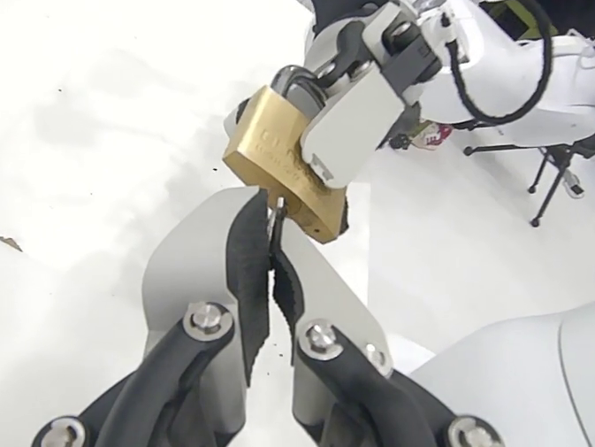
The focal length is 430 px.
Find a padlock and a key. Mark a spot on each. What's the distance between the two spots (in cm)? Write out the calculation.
Padlock: pixel (272, 153), depth ≈ 12.8 cm
Key: pixel (276, 217), depth ≈ 13.2 cm
Gap in the image plane ≈ 1.9 cm
Depth gap = 13.2 − 12.8 = 0.4 cm
Total distance = √(gap in the image plane² + depth gap²) = √(1.9² + 0.4²) = 1.9 cm
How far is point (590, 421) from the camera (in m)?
0.28
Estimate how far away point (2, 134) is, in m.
0.24
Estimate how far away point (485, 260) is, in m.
2.19
